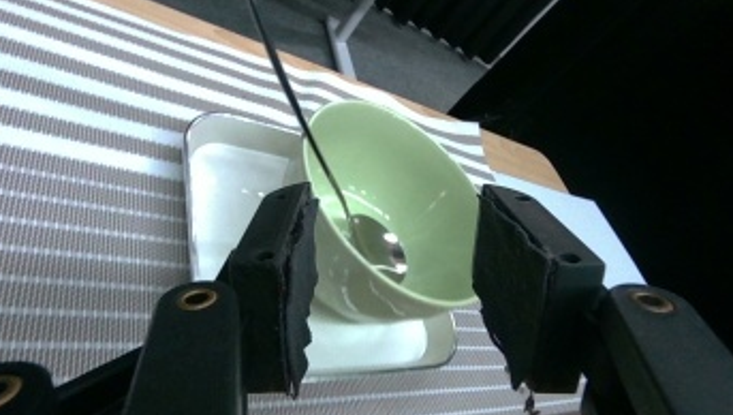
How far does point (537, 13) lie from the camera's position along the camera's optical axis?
2454 millimetres

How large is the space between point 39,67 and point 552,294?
259 mm

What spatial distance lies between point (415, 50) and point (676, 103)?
127.1 centimetres

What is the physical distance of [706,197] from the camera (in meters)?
1.114

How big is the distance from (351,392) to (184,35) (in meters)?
0.264

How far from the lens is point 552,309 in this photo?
0.074 meters

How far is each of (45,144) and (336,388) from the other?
0.174 metres

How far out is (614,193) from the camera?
128.0 cm

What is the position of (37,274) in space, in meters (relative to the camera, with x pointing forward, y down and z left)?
(0.172, 0.026, 0.125)

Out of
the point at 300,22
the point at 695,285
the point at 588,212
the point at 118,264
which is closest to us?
the point at 118,264

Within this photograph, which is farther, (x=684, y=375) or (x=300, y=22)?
(x=300, y=22)

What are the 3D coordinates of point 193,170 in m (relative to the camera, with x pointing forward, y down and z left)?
(0.244, -0.020, 0.092)

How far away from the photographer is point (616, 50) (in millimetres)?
1309

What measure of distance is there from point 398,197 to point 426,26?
91.74 inches

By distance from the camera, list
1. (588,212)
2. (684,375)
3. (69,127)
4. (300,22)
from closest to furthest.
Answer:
(684,375), (69,127), (588,212), (300,22)

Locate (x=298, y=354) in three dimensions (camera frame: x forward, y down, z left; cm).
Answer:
(8.4, 2.7, 1.2)

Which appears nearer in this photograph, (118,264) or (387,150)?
(118,264)

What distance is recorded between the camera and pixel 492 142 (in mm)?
570

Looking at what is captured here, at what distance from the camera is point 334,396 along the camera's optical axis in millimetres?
216

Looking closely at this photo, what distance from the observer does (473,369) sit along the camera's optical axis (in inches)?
11.21

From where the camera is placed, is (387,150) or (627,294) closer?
(627,294)

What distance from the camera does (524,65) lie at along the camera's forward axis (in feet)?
4.762

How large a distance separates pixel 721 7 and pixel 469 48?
149.3 cm
